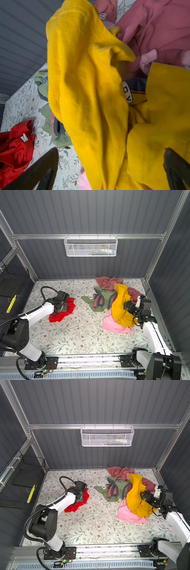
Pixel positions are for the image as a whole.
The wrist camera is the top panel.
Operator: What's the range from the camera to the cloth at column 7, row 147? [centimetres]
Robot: Depth: 47.0 cm.
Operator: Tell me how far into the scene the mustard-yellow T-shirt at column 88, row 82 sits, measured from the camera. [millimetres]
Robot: It's 150 mm away.
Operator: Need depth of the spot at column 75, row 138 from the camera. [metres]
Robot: I'd estimate 0.175 m.
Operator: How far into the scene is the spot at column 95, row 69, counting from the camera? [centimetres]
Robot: The spot at column 95, row 69 sits about 15.7 cm away.
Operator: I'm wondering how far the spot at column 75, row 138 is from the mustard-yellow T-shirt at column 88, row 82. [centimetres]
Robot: Approximately 8.6 cm.
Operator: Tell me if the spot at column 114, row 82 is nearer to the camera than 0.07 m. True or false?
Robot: False
